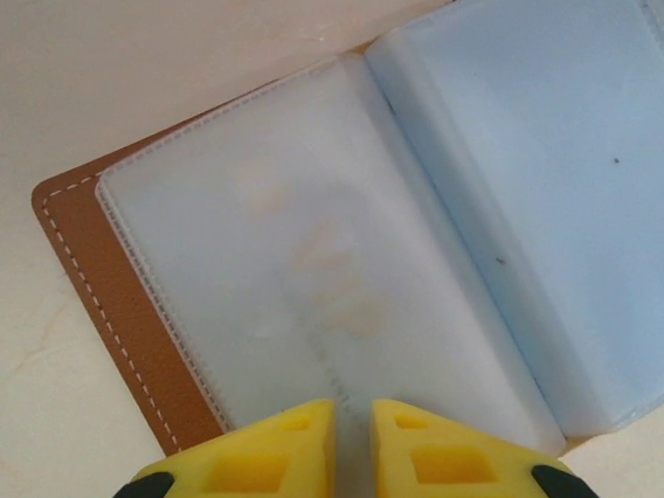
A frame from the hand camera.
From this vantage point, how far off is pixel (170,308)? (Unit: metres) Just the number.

0.101

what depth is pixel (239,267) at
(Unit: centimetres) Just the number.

10.0

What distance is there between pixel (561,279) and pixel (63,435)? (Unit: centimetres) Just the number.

11.4

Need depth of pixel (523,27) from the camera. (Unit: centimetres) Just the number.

9.8

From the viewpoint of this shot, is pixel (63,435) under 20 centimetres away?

Yes

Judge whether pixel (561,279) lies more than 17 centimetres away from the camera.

No

